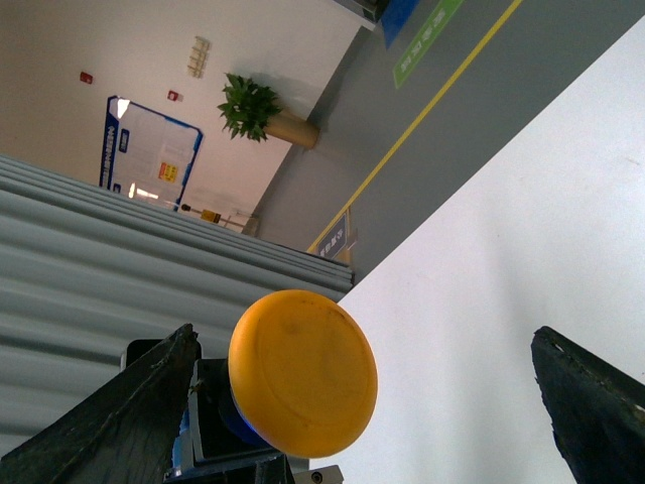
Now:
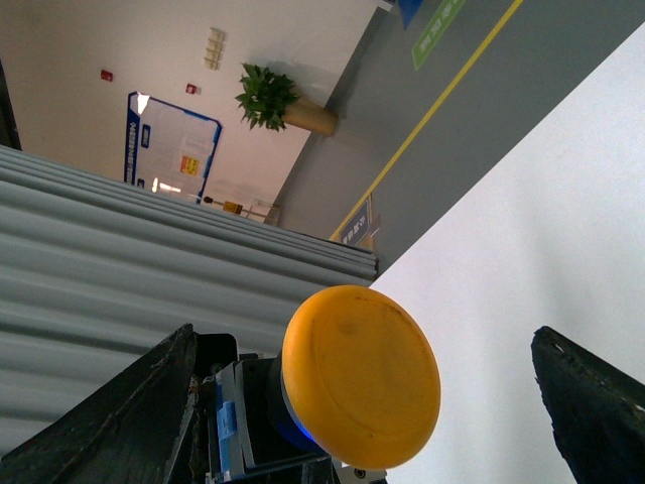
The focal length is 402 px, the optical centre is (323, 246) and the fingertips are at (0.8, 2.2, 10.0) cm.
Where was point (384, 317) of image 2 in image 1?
[327, 319]
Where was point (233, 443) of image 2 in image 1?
[185, 438]
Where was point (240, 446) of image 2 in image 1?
[191, 440]
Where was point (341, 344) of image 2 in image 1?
[284, 342]
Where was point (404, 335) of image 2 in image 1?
[346, 336]
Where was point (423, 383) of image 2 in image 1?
[360, 381]
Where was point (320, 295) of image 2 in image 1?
[269, 298]
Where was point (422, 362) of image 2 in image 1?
[361, 362]
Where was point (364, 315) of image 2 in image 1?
[308, 316]
